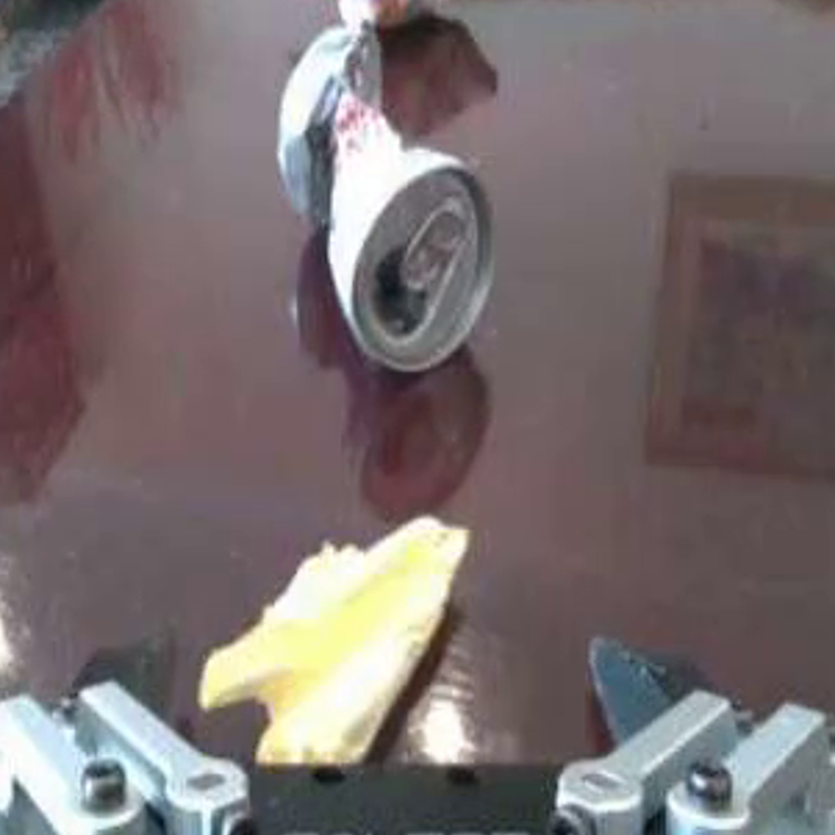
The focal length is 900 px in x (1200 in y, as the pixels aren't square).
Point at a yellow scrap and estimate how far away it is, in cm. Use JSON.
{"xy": [339, 636], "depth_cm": 22.1}
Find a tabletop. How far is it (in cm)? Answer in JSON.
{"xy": [816, 51], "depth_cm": 44.5}
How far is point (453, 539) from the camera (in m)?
0.245
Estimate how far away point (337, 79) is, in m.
0.320
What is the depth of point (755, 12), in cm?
48.3
